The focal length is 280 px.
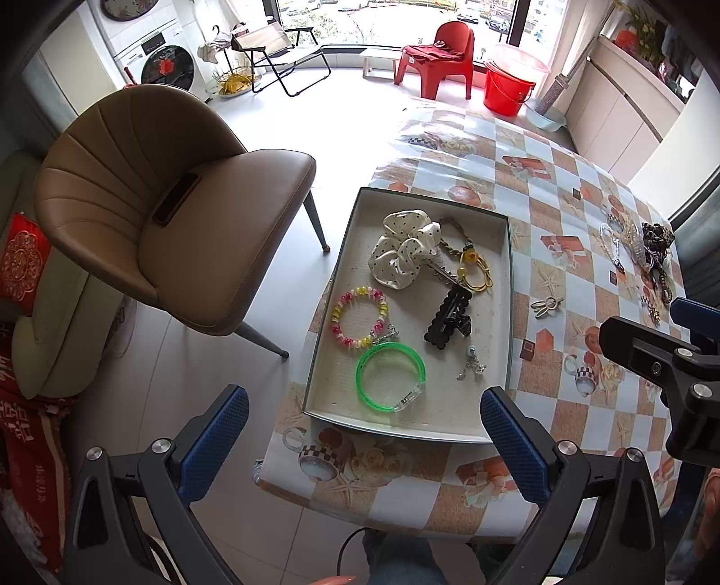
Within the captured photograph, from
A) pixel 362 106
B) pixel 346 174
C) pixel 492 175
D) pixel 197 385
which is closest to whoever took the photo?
pixel 492 175

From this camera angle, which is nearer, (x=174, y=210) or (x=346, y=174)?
(x=174, y=210)

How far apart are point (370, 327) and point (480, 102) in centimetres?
187.5

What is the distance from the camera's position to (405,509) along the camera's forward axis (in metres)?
0.245

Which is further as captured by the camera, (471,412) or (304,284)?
(304,284)

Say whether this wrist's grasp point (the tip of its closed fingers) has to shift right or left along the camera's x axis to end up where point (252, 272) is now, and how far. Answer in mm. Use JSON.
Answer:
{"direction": "left", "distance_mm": 213}

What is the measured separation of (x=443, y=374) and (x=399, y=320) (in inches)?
3.17

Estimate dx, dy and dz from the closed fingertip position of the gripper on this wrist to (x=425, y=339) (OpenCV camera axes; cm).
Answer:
(7.0, 0.1, 17.3)

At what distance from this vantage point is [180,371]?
2.853ft

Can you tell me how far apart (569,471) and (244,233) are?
1.940ft

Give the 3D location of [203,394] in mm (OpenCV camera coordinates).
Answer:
(-573, 312, 845)

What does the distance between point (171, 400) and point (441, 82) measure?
7.900ft

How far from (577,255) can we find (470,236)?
0.660ft

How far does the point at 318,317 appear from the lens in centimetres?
32.4

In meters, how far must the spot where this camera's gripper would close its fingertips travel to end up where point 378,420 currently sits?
0.179

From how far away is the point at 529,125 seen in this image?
127.1 cm

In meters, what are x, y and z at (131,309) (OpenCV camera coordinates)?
(-1.076, 0.010, 0.955)

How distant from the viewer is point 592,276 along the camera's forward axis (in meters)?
0.334

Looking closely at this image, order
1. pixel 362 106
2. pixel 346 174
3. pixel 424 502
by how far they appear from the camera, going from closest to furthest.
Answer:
pixel 424 502, pixel 346 174, pixel 362 106

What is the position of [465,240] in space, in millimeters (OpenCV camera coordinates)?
(139, -91, 351)

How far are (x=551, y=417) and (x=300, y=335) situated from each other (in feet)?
2.576

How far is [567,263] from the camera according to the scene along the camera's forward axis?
34.3 centimetres

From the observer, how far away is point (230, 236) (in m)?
0.517

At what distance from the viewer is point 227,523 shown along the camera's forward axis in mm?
686

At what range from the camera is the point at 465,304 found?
1.035 feet

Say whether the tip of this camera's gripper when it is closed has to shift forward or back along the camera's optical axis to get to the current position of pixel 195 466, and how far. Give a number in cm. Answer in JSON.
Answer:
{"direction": "back", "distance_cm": 6.7}

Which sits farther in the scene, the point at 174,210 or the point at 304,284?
the point at 304,284
